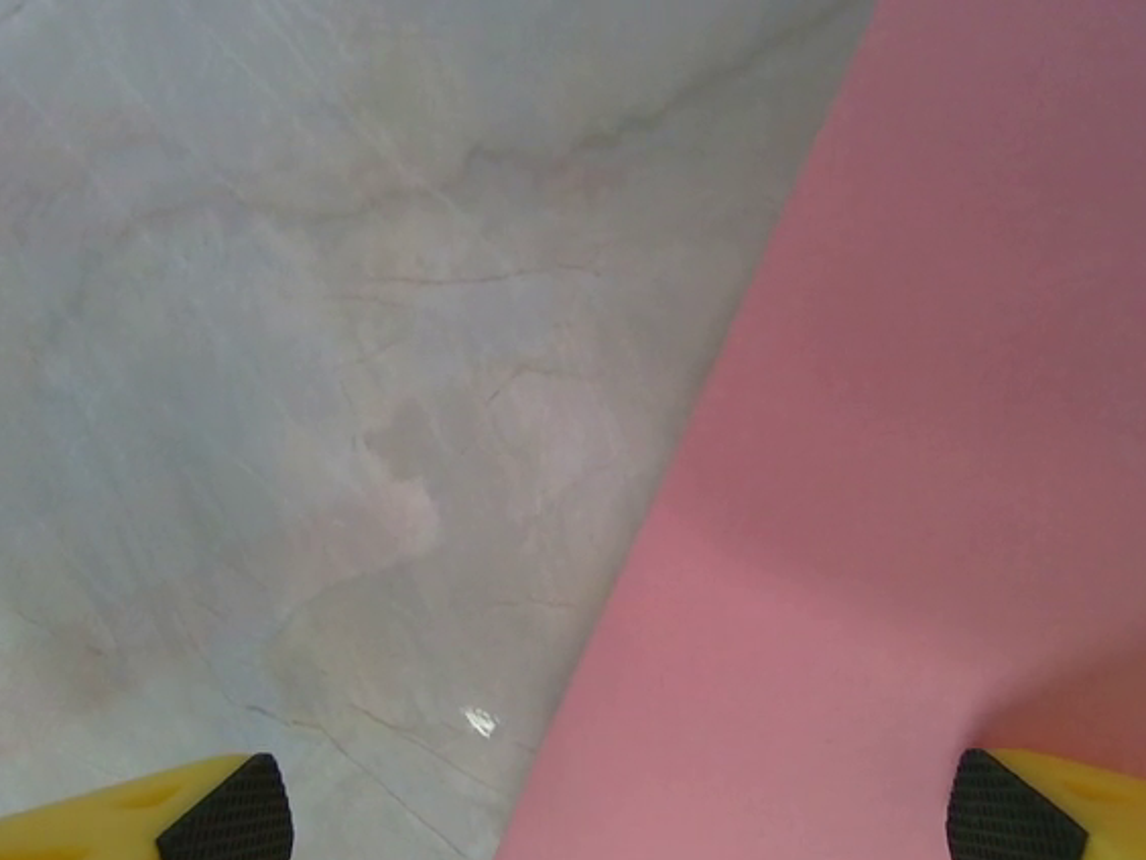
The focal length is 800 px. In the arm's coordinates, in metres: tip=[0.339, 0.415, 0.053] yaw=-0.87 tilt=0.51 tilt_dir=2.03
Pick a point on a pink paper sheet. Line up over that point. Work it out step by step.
Pink paper sheet: pixel (960, 513)
Going straight down, the gripper lands at: (734, 642)
Offset right in the picture ≈ 0.029 m
Offset up in the picture ≈ 0.027 m
Picture right, in the arm's axes = (cos(yaw), sin(yaw)) = (cos(-0.87), sin(-0.87)) = (0.645, -0.764)
Picture up, in the arm's axes = (-sin(yaw), cos(yaw)) = (0.764, 0.645)
Move = offset right · picture right + offset up · picture up = 0.029 · (0.645, -0.764) + 0.027 · (0.764, 0.645) = (0.039, -0.005) m
Goal = tip + move = (0.339, 0.415) + (0.039, -0.005) = (0.378, 0.410) m
Distance to move = √(0.039² + (-0.005)²) = 0.039 m
Lined up already (within 0.02 m)? 0.039 ≥ 0.02, so no
